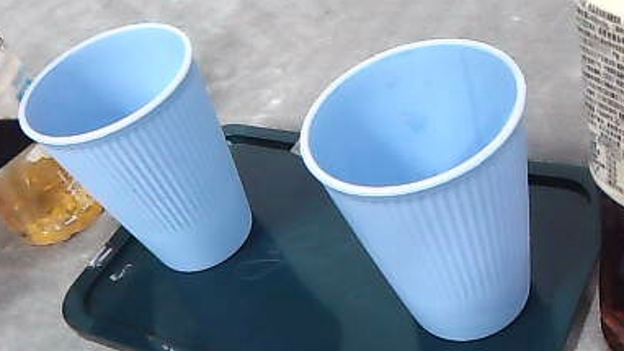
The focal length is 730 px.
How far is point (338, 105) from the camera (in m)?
0.290
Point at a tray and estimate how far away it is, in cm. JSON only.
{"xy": [296, 324], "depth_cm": 35.0}
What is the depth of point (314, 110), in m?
0.281
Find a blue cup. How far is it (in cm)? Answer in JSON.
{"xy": [111, 141], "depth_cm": 31.0}
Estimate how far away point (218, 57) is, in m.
0.525
